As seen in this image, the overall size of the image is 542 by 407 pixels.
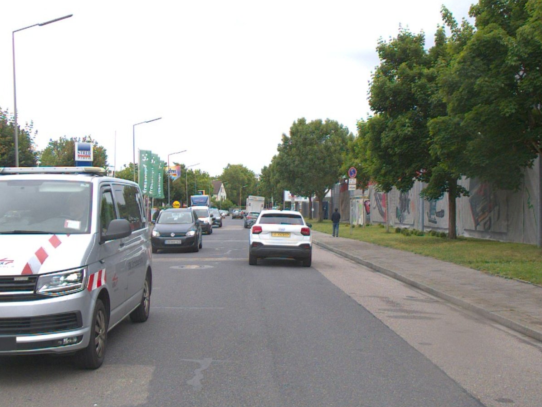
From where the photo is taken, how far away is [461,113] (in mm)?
23298

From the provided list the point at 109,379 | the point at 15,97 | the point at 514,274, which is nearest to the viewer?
the point at 109,379

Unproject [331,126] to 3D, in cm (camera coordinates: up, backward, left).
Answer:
(760, -7606, -623)

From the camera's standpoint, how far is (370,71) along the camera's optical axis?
103 feet

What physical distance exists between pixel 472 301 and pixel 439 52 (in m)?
19.8

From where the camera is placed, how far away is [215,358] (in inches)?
297

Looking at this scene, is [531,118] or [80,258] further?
[531,118]

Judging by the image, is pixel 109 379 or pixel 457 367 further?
pixel 457 367

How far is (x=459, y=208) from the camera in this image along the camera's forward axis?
38.1 metres

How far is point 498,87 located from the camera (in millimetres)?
21329

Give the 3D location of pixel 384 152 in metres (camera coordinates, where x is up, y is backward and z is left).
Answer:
(2.10, -32.17, -4.95)

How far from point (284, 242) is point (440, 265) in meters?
4.34

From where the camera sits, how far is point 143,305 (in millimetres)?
10038

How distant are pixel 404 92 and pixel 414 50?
6.70 ft

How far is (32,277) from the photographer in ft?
22.1

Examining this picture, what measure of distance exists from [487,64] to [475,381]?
1853 cm

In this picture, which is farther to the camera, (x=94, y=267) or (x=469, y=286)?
(x=469, y=286)

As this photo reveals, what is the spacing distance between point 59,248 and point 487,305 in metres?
8.00

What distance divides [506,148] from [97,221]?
17995 mm

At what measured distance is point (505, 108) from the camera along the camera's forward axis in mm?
21382

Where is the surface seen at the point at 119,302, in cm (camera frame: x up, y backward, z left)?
(-102, -791, 165)

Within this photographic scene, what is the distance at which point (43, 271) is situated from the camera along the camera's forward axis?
6.79 m

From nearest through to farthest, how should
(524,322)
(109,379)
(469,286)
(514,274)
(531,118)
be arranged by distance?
(109,379) → (524,322) → (469,286) → (514,274) → (531,118)
